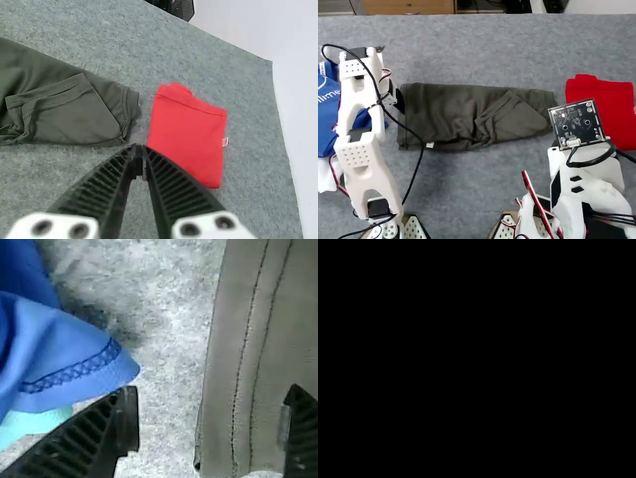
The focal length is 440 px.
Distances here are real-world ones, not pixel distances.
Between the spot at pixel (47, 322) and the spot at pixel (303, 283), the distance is 8.0 centimeters.
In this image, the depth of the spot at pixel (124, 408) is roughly 12.4 centimeters.
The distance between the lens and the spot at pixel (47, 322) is 11.5 centimeters.
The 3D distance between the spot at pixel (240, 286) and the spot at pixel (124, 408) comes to 5.3 centimeters.
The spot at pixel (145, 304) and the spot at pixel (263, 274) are 4.3 centimeters apart.
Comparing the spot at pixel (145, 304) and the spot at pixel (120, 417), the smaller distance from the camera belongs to the spot at pixel (120, 417).
